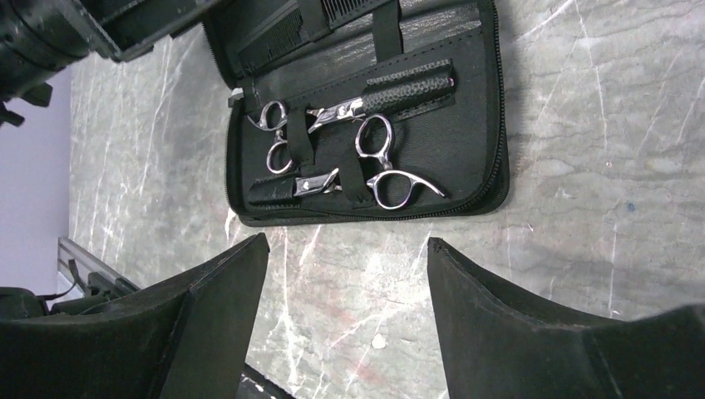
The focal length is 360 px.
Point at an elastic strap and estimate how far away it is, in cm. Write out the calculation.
Position in the image: (387, 37)
Edges: (372, 32), (400, 30)
Span in pixels = √((400 - 372)² + (32 - 30)²) = 28 px
Actual span ≈ 1.7 cm
Depth = focal length × actual span / span in pixels = 360 × 1.7 / 28 = 21.9 cm
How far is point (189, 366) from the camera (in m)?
0.082
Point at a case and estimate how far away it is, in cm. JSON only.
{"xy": [309, 53], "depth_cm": 24.8}
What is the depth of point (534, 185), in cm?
16.9
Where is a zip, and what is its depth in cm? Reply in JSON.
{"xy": [465, 207], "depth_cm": 17.9}
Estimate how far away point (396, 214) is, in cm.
20.2
